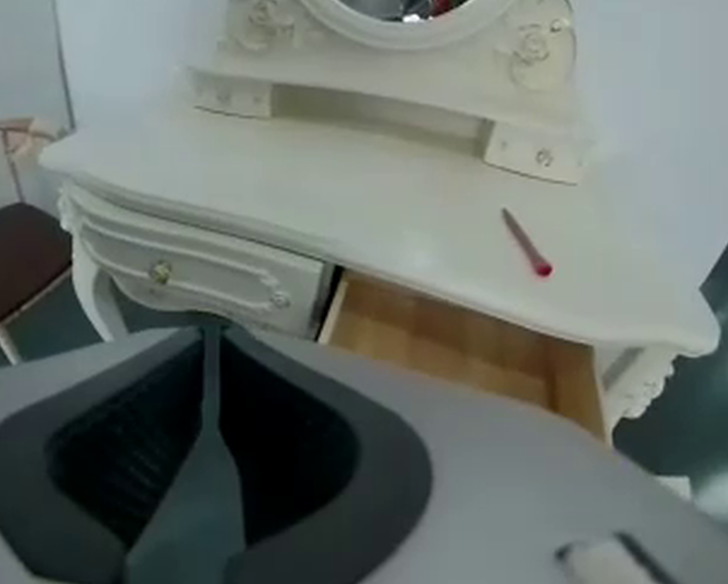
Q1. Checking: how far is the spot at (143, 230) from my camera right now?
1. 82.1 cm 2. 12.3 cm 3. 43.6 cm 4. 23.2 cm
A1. 3

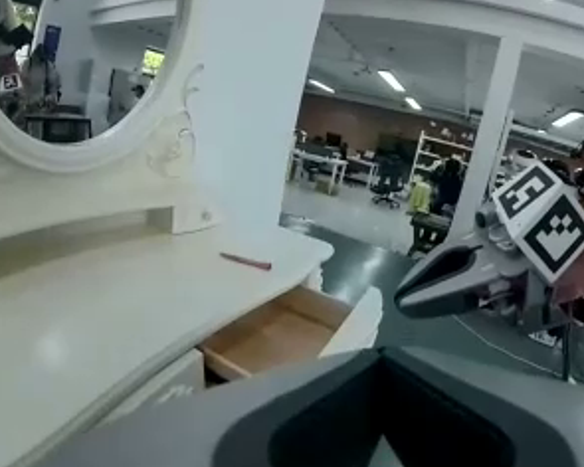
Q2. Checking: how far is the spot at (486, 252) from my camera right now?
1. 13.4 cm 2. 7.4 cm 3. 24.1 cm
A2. 3

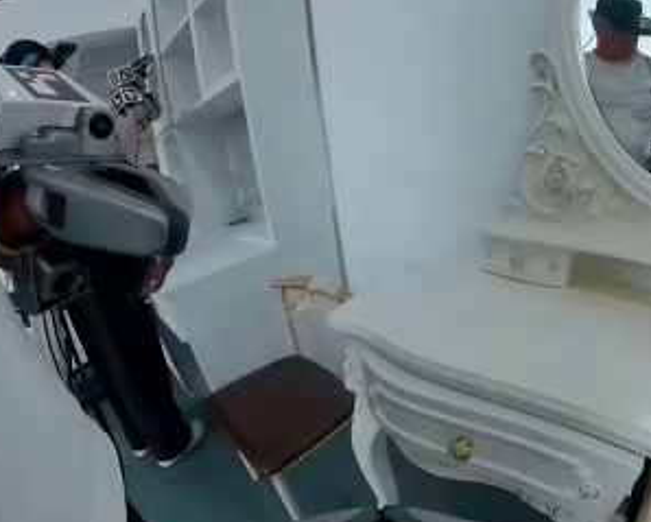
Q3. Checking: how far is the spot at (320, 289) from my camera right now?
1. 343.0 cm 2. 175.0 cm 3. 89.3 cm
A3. 3

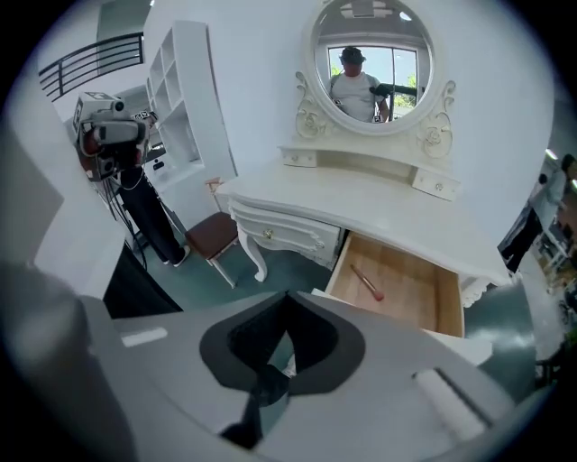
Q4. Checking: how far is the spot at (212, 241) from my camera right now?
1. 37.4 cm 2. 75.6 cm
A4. 2

